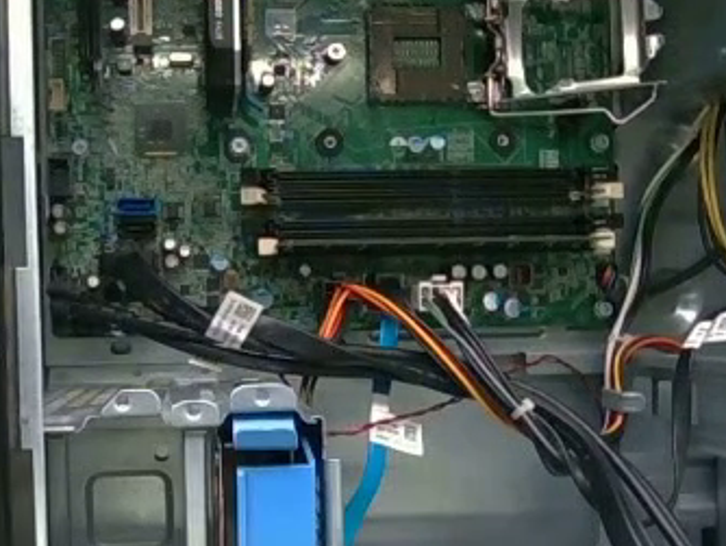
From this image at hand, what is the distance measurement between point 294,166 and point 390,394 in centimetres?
10.6

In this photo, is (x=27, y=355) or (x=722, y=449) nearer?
(x=27, y=355)

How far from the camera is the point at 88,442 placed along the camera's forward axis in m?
0.358

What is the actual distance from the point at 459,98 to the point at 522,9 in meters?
0.046

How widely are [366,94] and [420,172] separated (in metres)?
0.041

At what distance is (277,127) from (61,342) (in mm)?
130

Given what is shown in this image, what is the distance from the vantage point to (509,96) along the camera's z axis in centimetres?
38.6

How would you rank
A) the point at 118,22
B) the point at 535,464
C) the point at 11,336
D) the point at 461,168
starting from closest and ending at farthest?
the point at 11,336 → the point at 118,22 → the point at 461,168 → the point at 535,464

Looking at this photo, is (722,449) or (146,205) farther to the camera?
(146,205)

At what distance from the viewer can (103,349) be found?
360mm

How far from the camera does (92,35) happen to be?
34.6 cm

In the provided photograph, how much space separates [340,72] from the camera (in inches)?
14.76

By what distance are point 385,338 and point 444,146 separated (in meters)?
0.096

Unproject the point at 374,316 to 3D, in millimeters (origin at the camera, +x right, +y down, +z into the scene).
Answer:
(4, 17, 344)

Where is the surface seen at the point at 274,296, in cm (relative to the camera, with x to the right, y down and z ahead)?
(-3.7, 1.0, 36.2)

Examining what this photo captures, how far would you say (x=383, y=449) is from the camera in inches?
12.63

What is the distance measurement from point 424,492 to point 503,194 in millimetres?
136

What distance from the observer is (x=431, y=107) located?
38.2 centimetres

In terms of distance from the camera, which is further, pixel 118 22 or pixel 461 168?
pixel 461 168

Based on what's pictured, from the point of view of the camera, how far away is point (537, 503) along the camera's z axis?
40.2cm

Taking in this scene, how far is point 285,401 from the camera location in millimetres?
222

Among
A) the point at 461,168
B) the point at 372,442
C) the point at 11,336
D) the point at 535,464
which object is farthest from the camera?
the point at 535,464

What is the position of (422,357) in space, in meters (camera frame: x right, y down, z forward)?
(0.022, 0.032, 0.331)
